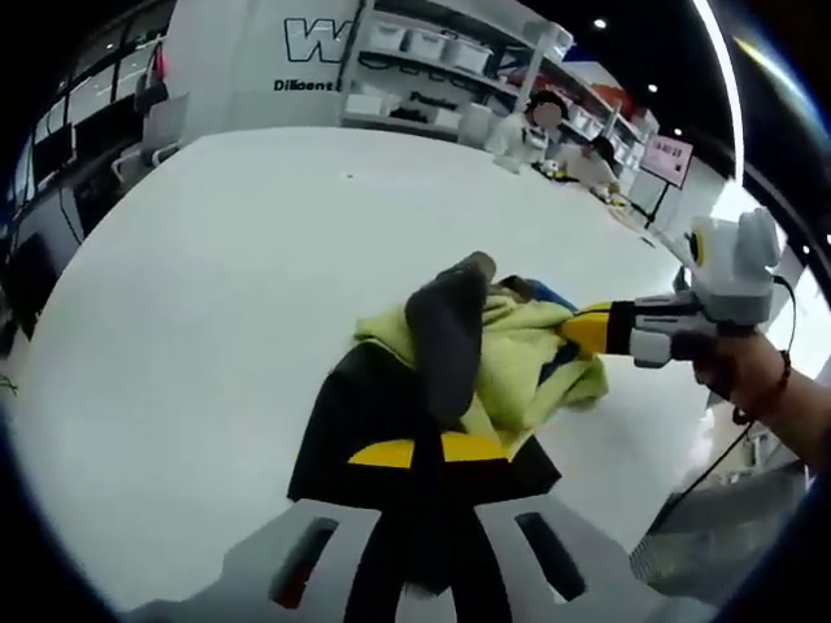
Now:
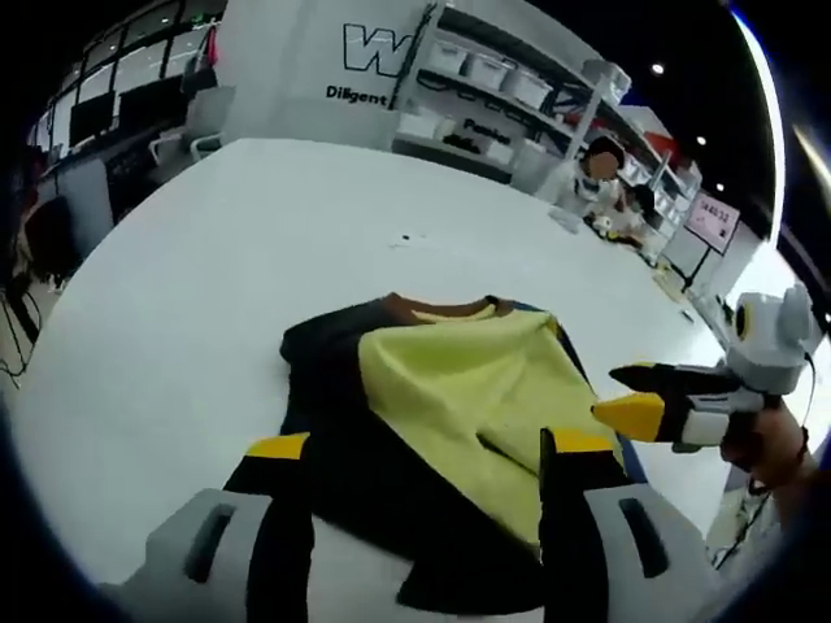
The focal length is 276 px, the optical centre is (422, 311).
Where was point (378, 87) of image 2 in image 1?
[323, 74]
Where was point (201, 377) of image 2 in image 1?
[196, 268]
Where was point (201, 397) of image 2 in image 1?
[196, 279]
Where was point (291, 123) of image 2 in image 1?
[243, 121]
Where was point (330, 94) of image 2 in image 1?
[278, 87]
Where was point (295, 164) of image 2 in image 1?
[254, 144]
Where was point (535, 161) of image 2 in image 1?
[483, 121]
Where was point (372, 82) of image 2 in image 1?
[316, 70]
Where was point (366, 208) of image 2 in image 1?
[318, 163]
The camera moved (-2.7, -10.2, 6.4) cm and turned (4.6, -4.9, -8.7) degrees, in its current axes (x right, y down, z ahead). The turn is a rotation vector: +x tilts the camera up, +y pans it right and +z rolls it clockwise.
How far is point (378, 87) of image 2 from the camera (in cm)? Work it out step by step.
In image 1: (323, 74)
Lens distortion: too large to triangulate
Estimated depth: about 172.7 cm
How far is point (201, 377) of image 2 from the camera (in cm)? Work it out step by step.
In image 1: (196, 268)
Lens distortion: too large to triangulate
Estimated depth: about 14.9 cm
